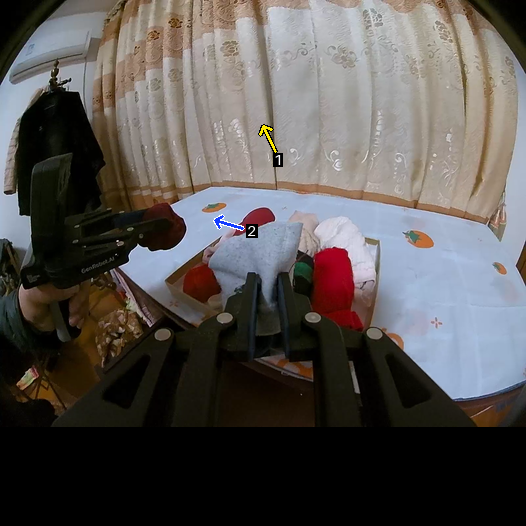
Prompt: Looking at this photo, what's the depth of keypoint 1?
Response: About 64.2 centimetres

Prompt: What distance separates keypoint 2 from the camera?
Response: About 56.0 centimetres

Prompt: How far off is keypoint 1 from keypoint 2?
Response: About 36.5 centimetres

